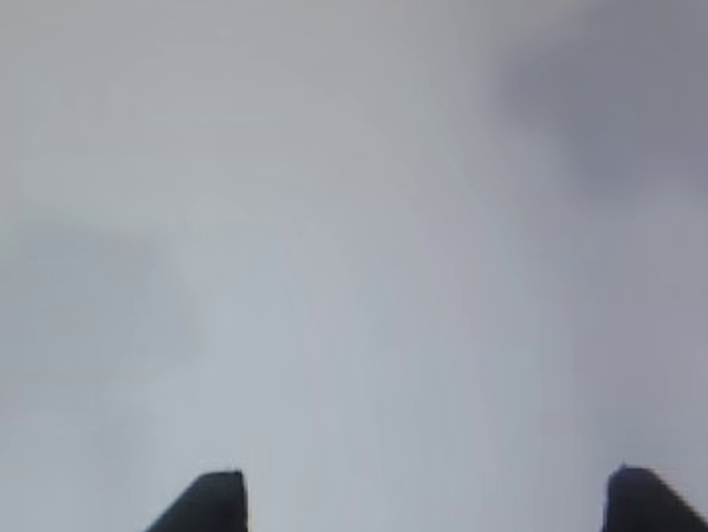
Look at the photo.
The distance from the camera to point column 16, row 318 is 0.333 m.
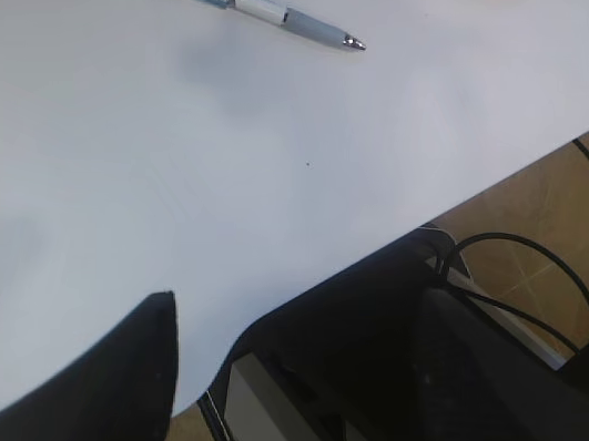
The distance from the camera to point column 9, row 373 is 0.299 m.
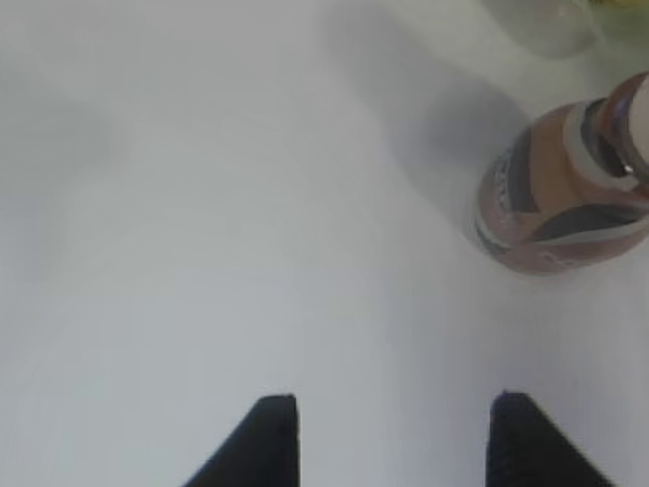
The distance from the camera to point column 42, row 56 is 0.358 m.
